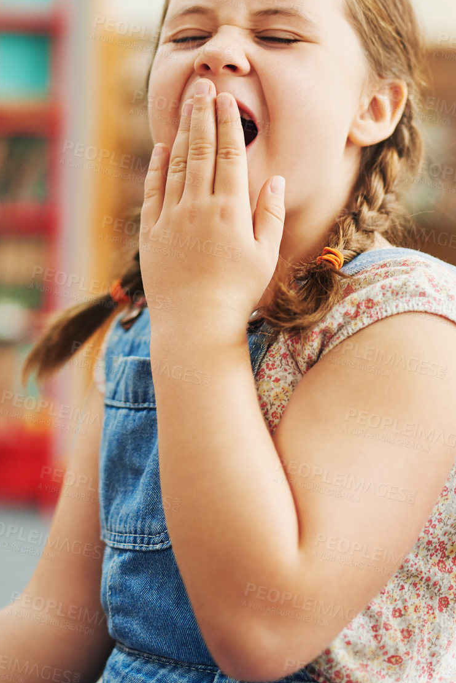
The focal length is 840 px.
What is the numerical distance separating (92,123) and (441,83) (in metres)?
1.84

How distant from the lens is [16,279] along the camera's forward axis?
347cm

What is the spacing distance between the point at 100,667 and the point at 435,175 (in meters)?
3.24

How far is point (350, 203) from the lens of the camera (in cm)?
76

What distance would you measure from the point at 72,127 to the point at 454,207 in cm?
196

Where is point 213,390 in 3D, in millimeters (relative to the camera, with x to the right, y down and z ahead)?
(-9, 32, 557)

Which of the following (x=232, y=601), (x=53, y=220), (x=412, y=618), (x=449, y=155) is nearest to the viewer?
(x=232, y=601)

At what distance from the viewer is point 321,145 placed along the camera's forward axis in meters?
0.68

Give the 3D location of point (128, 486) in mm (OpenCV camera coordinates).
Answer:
(-85, 124, 734)

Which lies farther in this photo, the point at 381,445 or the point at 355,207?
the point at 355,207

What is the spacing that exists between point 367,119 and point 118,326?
1.06 ft

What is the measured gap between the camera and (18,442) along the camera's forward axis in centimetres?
334

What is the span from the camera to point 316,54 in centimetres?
68

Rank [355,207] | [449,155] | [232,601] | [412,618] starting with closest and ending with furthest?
[232,601]
[412,618]
[355,207]
[449,155]

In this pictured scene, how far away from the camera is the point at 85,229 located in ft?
11.2

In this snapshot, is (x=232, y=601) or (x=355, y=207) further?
(x=355, y=207)

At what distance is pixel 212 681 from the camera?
2.05 ft

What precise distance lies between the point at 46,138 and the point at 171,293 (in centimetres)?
294

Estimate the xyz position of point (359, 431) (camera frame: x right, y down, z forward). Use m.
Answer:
(0.08, 0.06, 0.54)

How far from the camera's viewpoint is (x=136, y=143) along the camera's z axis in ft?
11.7

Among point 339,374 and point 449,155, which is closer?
point 339,374

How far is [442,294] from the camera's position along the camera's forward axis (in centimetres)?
58

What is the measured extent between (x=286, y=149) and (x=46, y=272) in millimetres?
2851
